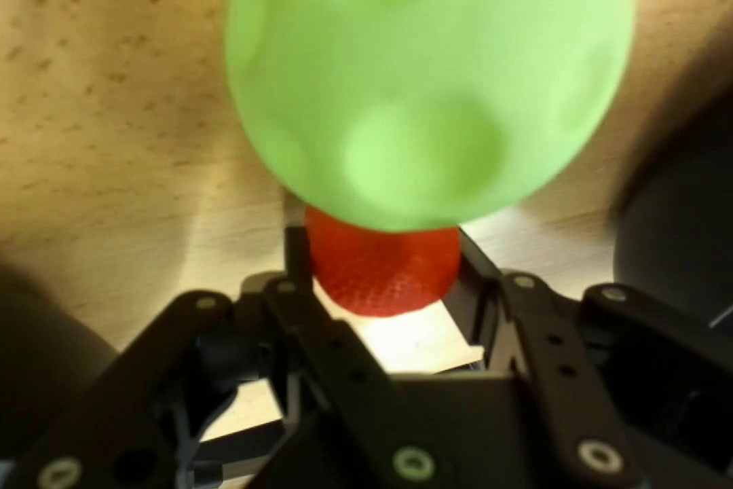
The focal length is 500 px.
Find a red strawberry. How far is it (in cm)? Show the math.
Position in the image: (384, 274)
Edge pixels: (311, 257), (455, 278)
Size in pixels = √((455 − 311)² + (278 − 257)²) = 146 px
Physical size ≈ 4.1 cm
Depth = focal length × physical size / size in pixels = 500 × 4.1 / 146 = 14.0 cm
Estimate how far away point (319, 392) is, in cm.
8.5
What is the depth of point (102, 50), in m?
0.105
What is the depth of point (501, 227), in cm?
20.3
